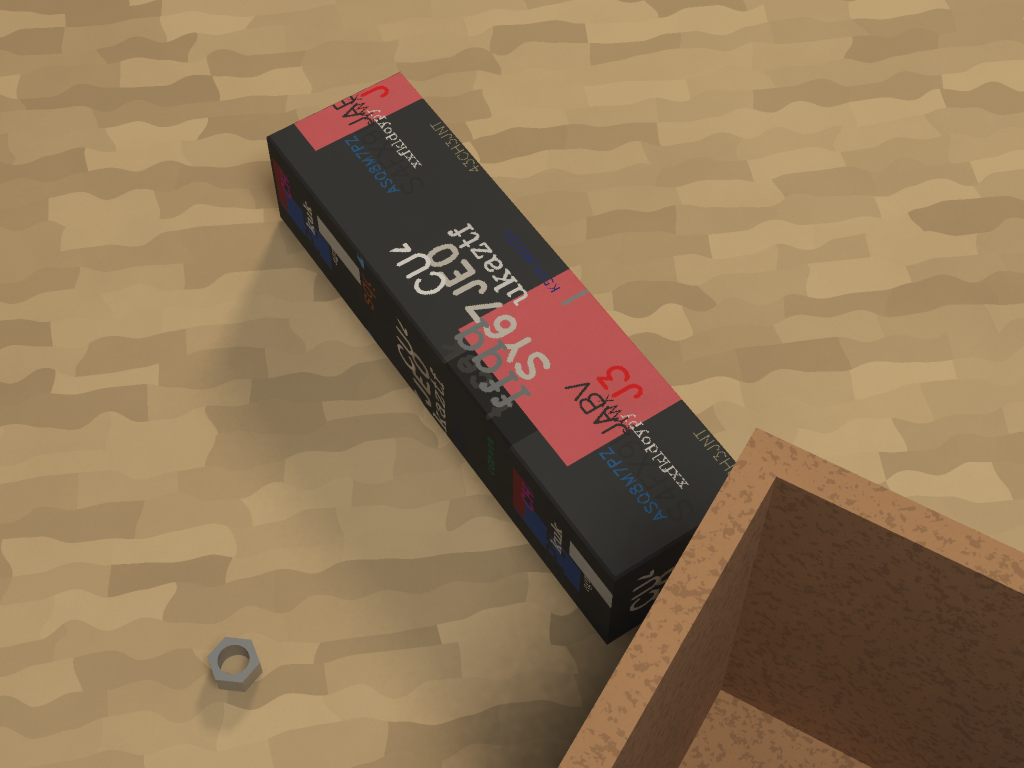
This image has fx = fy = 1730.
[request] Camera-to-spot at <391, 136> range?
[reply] The depth is 53.3 centimeters.
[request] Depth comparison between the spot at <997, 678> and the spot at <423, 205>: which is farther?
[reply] The spot at <423, 205>.
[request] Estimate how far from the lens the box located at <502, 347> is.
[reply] The camera is 49.1 centimeters from the box located at <502, 347>.
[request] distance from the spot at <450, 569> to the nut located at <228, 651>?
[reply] Roughly 6.7 centimeters.
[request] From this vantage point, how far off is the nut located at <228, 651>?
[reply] That's 48.0 centimeters.
